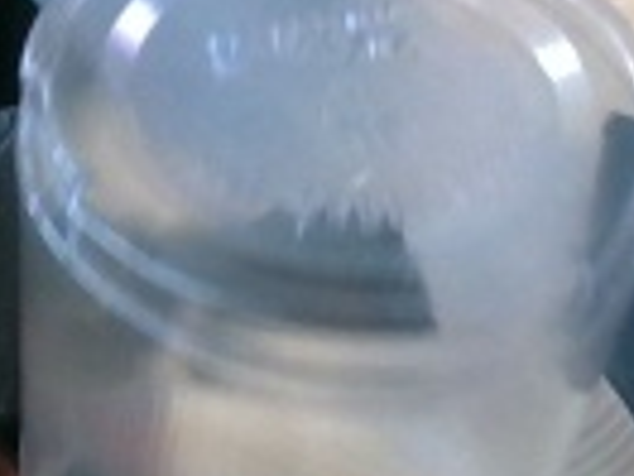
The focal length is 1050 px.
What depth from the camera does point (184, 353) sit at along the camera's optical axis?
2.87 inches

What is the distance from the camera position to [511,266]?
3.01 inches

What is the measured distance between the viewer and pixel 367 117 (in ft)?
0.271

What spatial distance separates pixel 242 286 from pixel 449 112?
0.023m

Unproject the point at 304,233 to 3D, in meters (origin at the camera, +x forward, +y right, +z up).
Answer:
(0.077, -0.001, 0.000)

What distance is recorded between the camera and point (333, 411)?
0.075 m

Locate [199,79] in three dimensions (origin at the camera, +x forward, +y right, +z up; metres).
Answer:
(0.083, -0.010, 0.013)

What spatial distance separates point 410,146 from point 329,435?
2.3 cm

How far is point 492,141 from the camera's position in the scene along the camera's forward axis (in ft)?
0.270

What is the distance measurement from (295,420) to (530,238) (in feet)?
0.070

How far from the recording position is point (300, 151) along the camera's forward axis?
0.081 metres

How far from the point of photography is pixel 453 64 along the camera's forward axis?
3.37 inches

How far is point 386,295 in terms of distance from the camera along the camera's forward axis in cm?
7.4

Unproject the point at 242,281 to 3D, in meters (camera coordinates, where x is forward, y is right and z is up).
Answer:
(0.073, -0.005, -0.003)

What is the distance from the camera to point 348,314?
0.073m
